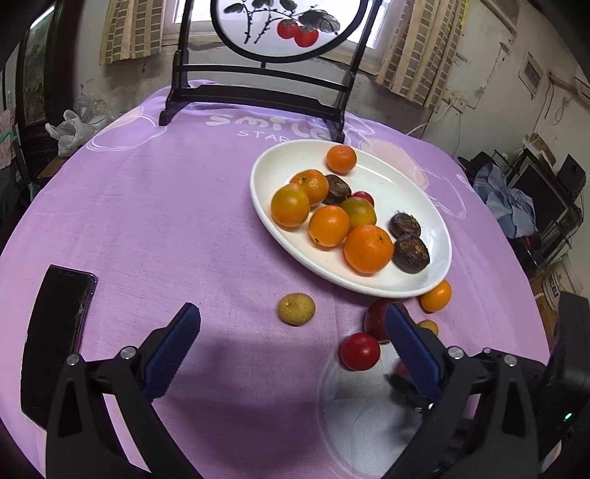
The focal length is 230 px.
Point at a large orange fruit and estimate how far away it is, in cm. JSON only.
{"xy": [367, 245], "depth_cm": 18.5}
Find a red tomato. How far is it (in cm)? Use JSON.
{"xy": [359, 350], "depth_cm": 14.4}
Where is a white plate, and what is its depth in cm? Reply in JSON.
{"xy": [394, 193], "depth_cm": 31.7}
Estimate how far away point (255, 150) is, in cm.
30.8
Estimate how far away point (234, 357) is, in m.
0.143
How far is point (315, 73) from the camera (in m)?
0.816
